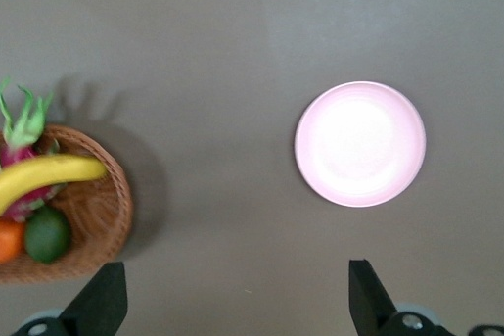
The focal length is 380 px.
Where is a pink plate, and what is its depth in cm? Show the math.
Location: (361, 132)
Opposite edges: (295, 144), (425, 144)
Span in the image = 425 - 295 = 130 px
Real span ≈ 19.9 cm
Depth = focal length * real span / span in the image = 380 * 19.9 / 130 = 58.2 cm
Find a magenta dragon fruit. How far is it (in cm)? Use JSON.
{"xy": [22, 132], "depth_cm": 52.3}
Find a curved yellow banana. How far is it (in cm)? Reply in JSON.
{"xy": [28, 175], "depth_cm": 50.5}
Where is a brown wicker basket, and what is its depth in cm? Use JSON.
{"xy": [96, 206], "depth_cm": 62.3}
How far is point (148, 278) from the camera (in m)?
0.65
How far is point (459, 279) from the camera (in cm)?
62.8
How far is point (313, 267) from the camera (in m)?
0.64
